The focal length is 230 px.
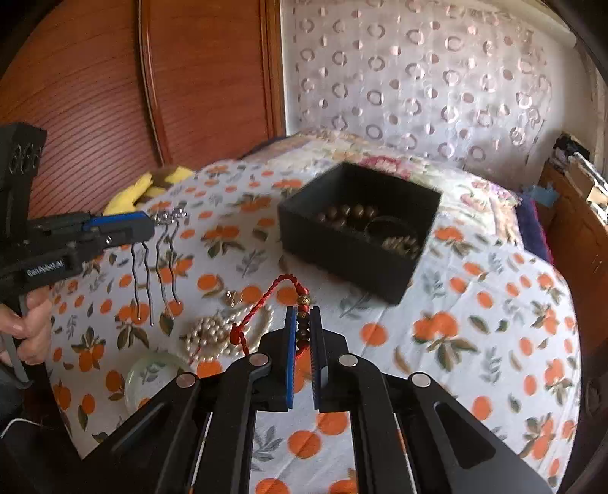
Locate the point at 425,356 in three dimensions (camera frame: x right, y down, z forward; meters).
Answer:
(0.095, 0.077, 0.151)

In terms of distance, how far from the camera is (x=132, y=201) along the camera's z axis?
1.501ft

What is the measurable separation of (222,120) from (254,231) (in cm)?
95.3

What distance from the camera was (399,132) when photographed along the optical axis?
1676 millimetres

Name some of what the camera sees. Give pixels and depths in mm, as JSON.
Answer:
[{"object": "black box", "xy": [353, 243], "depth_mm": 172}]

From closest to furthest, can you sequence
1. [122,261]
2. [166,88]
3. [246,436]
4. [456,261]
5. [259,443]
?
1. [246,436]
2. [259,443]
3. [456,261]
4. [122,261]
5. [166,88]

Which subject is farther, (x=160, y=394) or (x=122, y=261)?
(x=122, y=261)

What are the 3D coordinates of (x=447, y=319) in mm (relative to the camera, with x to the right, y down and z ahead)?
(127, 55, 172)

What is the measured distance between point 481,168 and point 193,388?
2.21m

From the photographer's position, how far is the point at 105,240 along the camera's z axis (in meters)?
0.12

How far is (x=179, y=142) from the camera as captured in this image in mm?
776

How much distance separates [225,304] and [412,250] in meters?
0.18

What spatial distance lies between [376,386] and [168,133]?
99.1 centimetres

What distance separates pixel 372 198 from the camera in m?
0.27

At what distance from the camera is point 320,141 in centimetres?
119.4

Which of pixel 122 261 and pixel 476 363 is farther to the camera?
pixel 122 261

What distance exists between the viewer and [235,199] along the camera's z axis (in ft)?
1.06

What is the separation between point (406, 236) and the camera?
23.1 centimetres
